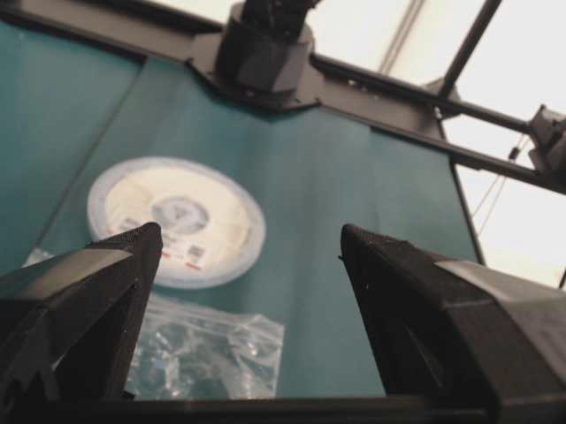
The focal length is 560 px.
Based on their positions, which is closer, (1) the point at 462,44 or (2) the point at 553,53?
(1) the point at 462,44

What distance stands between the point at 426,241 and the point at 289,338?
0.788 feet

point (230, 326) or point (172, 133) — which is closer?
point (230, 326)

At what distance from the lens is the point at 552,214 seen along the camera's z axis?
1.285 metres

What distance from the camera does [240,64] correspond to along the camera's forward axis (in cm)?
74.1

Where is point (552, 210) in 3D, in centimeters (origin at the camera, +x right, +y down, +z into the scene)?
(63.8, 0.5, 127.9)

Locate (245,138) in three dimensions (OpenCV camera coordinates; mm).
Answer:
(-33, -86, 688)

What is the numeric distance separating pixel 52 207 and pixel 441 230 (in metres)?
0.431

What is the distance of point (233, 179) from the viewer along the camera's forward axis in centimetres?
62.0

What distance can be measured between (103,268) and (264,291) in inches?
16.19

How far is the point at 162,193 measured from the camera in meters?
0.559

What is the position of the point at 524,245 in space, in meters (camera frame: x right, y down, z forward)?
(0.606, 0.088, 1.347)

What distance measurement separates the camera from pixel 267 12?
734 millimetres

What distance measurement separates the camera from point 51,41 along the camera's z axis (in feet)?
2.401

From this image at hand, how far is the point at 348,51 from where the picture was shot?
53.38 inches

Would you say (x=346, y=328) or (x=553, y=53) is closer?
(x=346, y=328)

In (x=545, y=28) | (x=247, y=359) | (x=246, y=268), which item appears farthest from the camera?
(x=545, y=28)

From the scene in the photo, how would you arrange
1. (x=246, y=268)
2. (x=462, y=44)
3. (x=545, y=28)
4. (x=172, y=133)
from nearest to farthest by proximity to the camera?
(x=246, y=268), (x=172, y=133), (x=462, y=44), (x=545, y=28)

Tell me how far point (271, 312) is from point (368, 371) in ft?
0.316

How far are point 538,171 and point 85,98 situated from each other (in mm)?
633

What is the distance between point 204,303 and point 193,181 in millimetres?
153

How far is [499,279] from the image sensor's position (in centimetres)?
9.5

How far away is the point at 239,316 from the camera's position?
480 millimetres
